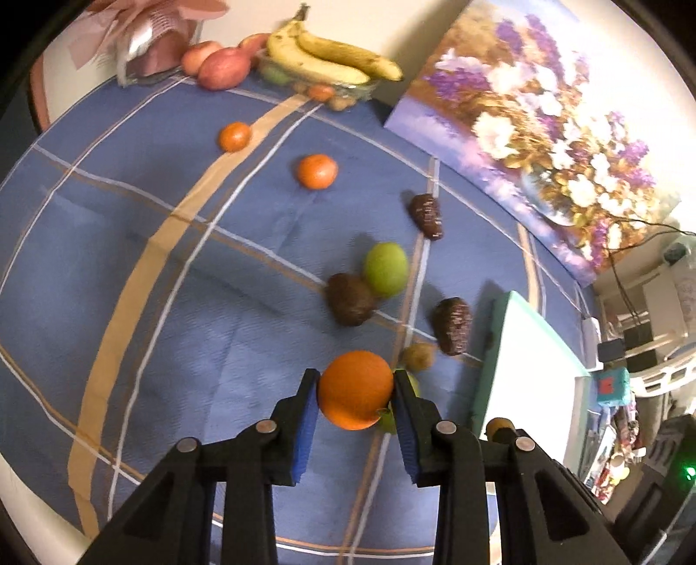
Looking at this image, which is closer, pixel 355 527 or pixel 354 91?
pixel 355 527

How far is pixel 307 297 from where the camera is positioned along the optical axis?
214 mm

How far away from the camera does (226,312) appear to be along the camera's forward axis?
0.607 ft

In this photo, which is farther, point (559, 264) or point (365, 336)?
point (559, 264)

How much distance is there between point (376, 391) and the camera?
9.8 cm

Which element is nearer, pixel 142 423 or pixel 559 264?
pixel 142 423

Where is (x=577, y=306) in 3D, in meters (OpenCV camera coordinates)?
(0.501, 0.002, 0.437)

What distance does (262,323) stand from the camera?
19.3 centimetres

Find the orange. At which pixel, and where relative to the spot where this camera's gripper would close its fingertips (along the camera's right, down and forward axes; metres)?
[355, 389], offset (0.001, -0.003, -0.033)

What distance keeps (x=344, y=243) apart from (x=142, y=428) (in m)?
0.233

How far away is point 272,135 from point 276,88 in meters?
0.141

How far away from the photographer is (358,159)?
0.290 m

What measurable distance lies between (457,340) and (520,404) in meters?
0.149

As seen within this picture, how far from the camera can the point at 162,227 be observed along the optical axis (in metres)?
0.180

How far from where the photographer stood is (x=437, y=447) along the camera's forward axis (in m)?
0.067

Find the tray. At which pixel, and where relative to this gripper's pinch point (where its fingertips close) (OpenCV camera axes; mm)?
(527, 369), offset (235, 50, 163)

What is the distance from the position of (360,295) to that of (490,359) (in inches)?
6.36

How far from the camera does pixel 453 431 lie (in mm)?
69

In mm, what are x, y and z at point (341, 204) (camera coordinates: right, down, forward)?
(-11, -102, 257)
